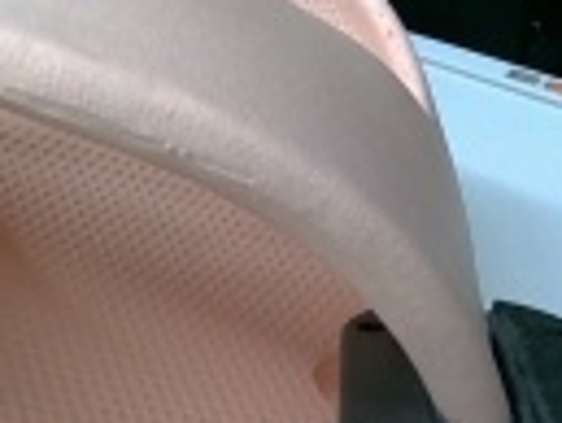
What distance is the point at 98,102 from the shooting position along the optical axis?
0.243ft

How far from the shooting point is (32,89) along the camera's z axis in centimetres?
7.4

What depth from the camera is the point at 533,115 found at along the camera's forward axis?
0.256 m

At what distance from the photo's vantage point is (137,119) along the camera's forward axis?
0.074m
